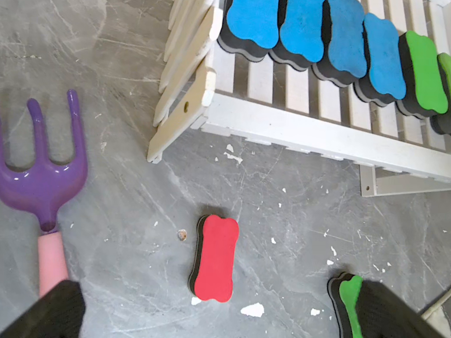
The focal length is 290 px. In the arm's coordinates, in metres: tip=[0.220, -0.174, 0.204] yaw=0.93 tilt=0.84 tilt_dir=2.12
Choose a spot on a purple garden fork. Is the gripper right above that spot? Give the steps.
Purple garden fork: at (39, 189)
Going straight down, the gripper lands at: (134, 251)
Offset right in the image ≈ -0.083 m
Offset up in the image ≈ 0.050 m
Image right, in the arm's axes = (cos(yaw), sin(yaw)) = (cos(0.93), sin(0.93)) = (0.598, 0.802)
Image up, in the arm's axes = (-sin(yaw), cos(yaw)) = (-0.802, 0.598)
Move = offset right × image right + offset up × image up = -0.083 × (0.598, 0.802) + 0.050 × (-0.802, 0.598) = (-0.090, -0.037) m
New position = tip + move = (0.220, -0.174) + (-0.090, -0.037) = (0.130, -0.211) m
Distance to move = √((-0.090)² + (-0.037)²) = 0.097 m
Lined up (within 0.02 m)? 0.097 ≥ 0.02, so no
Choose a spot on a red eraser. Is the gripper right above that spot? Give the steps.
Red eraser: at (220, 229)
Going straight down, the gripper lands at: (134, 251)
Offset right in the image ≈ 0.078 m
Offset up in the image ≈ 0.017 m
Image right, in the arm's axes = (cos(yaw), sin(yaw)) = (cos(0.93), sin(0.93)) = (0.598, 0.802)
Image up, in the arm's axes = (-sin(yaw), cos(yaw)) = (-0.802, 0.598)
Move = offset right × image right + offset up × image up = 0.078 × (0.598, 0.802) + 0.017 × (-0.802, 0.598) = (0.033, 0.073) m
New position = tip + move = (0.220, -0.174) + (0.033, 0.073) = (0.253, -0.101) m
Distance to move = √(0.033² + 0.073²) = 0.080 m
Lined up (within 0.02 m)? 0.080 ≥ 0.02, so no
